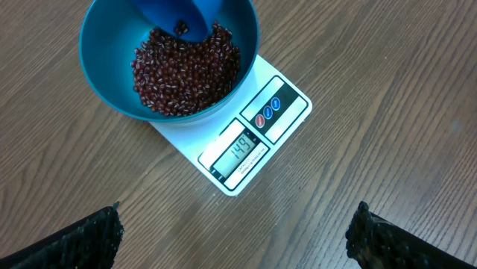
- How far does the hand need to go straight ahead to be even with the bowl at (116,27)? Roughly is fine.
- 21cm.
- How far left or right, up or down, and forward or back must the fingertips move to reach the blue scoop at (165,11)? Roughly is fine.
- Left by 8cm; up by 8cm; forward by 22cm.
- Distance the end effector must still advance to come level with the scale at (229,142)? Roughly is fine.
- 18cm.
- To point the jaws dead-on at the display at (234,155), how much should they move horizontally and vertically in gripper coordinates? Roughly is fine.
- Left by 1cm; down by 7cm.
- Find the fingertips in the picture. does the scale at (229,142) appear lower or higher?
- Higher.
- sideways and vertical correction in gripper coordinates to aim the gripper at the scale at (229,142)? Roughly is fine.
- Left by 1cm; down by 6cm.
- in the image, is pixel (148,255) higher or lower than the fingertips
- Lower.
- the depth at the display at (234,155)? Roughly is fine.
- 28cm.
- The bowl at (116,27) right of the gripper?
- No.
